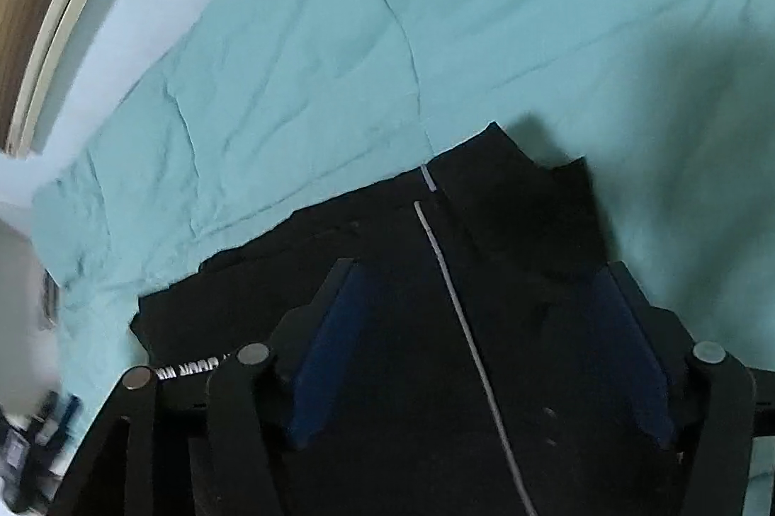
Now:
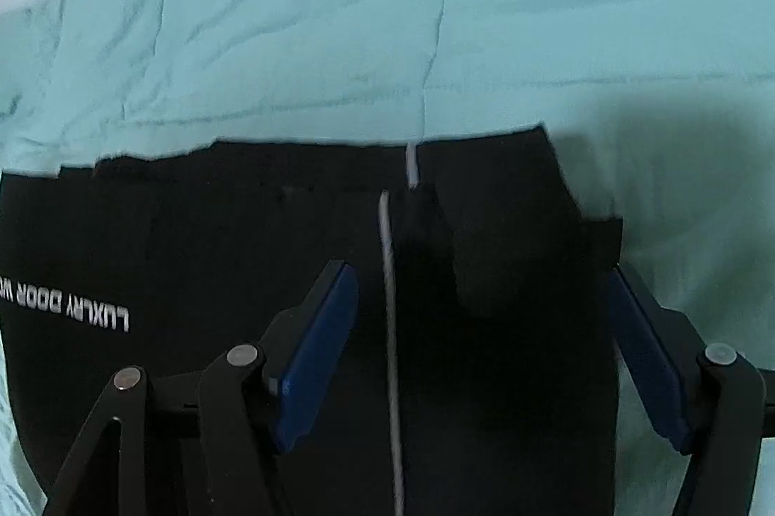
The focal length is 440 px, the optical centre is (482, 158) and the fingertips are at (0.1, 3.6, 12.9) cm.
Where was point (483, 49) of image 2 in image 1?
[452, 73]
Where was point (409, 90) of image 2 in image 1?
[411, 125]
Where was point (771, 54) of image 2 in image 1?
out of view
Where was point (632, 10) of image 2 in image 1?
[548, 1]
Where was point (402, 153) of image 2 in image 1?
[419, 172]
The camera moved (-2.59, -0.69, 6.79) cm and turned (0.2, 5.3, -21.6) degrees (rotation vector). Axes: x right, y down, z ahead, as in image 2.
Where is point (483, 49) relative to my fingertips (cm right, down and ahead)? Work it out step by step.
In image 1: (452, 73)
Lens distortion: small
With the camera's turn undone = (452, 73) rotated by (-0.2, -5.3, 21.6) degrees = (445, 61)
Parallax in x = 445 - 483 = -38 px
Pixels from centre = 445 - 482 = -37 px
Depth = (focal length * move right - pixels from centre * move ahead) / parallax = (440 * (-2.59) - (-37) * 6.79) / (-38) = (-1139.6 - (-251.23)) / (-38) = -888.37 / (-38) = 23.4 cm
Right of the camera ≈ 0.1 cm
Down from the camera ≈ -6.0 cm
From the fingertips = (right, down, depth) - fingertips = (0.1, -6.0, 23.4) - (0.1, 3.6, 12.9) = (0.0, -9.6, 10.5) cm
Would closing now pinch that exact spot? no
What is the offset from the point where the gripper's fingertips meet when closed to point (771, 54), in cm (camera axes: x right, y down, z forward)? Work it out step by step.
In image 1: out of view, so can't triangulate
Depth ≈ 17.3 cm
Right of the camera ≈ 13.9 cm
Down from the camera ≈ -5.0 cm
From the fingertips = (right, down, depth) - fingertips = (13.9, -5.0, 17.3) - (0.1, 3.6, 12.9) = (13.8, -8.6, 4.4) cm
Would closing now pinch that exact spot? no
